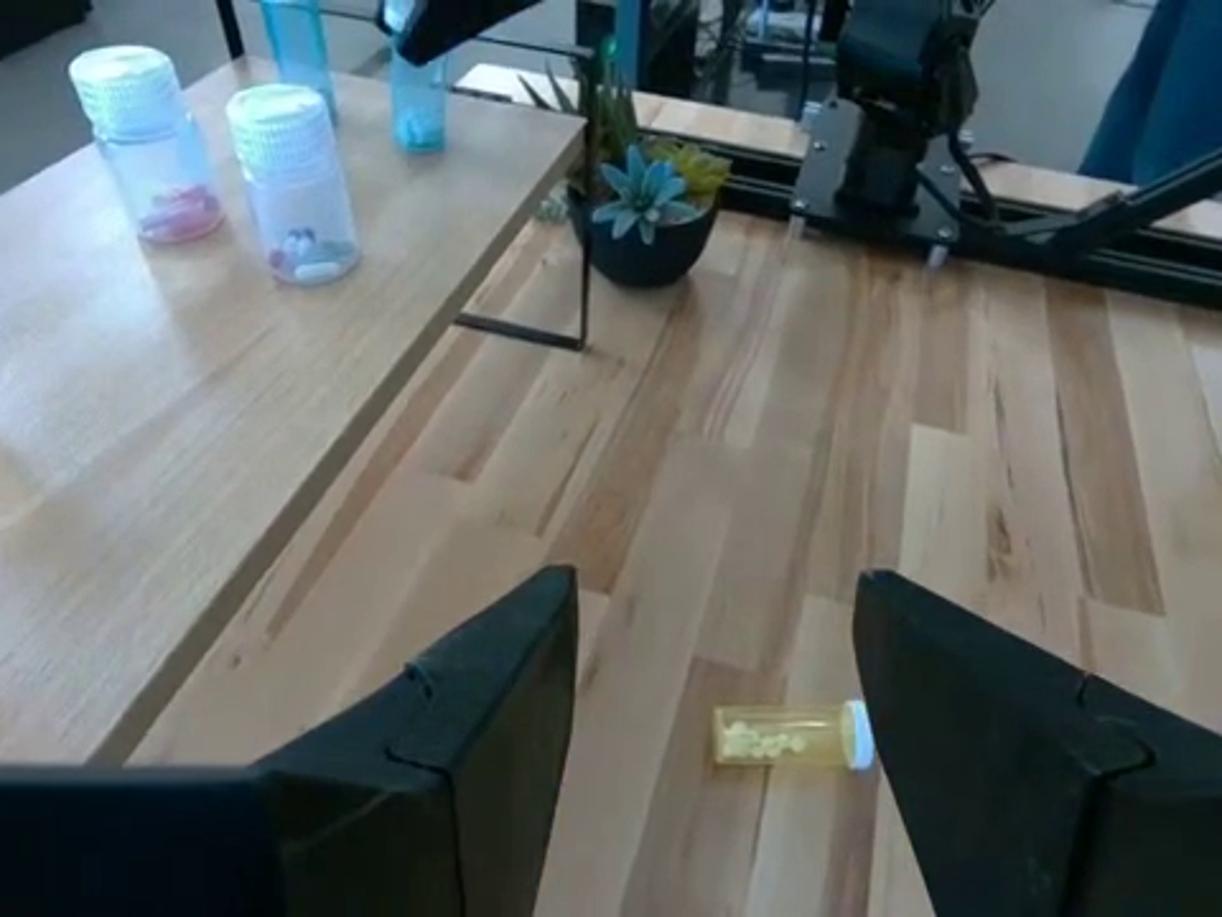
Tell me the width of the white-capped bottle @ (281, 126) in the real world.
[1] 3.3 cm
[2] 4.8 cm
[1] 3.3 cm
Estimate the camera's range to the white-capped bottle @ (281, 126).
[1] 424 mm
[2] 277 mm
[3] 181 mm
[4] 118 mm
[2] 277 mm
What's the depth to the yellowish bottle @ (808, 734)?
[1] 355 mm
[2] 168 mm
[1] 355 mm
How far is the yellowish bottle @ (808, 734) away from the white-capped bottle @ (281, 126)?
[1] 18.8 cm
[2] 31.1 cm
[2] 31.1 cm
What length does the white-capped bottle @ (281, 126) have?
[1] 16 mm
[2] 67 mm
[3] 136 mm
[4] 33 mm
[2] 67 mm
